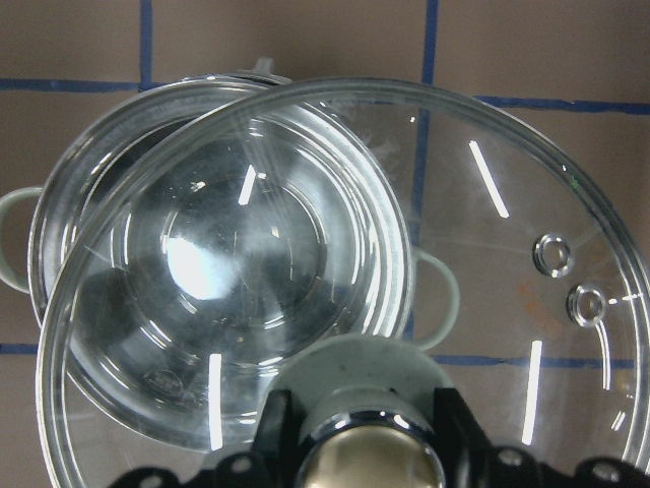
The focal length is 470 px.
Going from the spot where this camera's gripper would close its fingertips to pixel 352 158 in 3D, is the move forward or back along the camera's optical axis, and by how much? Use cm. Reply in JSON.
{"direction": "forward", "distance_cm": 9.4}

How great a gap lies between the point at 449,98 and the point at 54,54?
37.1cm

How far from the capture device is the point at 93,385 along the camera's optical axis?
264mm

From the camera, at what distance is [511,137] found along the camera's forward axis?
181 millimetres

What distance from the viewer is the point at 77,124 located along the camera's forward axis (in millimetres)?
409

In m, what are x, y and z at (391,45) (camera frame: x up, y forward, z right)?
(0.170, 0.403, 0.055)

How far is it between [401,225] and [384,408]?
6.37 inches

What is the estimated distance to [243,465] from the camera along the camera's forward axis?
0.358 feet

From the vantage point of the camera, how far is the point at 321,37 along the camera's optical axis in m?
0.401

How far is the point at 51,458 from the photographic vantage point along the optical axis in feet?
0.569

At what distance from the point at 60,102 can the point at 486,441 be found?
43.0cm

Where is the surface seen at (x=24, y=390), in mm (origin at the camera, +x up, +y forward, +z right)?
(-139, 446, -287)

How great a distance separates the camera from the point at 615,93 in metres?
0.413

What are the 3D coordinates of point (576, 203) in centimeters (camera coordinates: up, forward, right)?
(1.6, 18.4, 9.7)

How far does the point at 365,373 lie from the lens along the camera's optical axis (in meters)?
0.141

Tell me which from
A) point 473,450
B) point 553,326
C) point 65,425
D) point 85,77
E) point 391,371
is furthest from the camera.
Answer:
point 553,326

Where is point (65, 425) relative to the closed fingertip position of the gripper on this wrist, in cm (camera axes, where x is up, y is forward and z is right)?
(-1.0, 1.6, -11.0)

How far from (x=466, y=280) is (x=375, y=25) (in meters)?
0.238

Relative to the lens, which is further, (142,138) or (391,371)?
(142,138)

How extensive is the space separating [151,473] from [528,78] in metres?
0.421

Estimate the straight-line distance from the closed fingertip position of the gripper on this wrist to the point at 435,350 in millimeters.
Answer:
303

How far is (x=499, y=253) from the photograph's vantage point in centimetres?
41.5

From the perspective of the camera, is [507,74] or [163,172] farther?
[507,74]

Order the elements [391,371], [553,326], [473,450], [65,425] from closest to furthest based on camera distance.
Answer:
[473,450] < [391,371] < [65,425] < [553,326]

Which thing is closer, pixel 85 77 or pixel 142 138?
pixel 142 138

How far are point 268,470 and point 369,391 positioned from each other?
0.114 feet

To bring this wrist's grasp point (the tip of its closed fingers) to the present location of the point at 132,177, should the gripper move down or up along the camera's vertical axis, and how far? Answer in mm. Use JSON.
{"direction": "up", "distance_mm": 82}
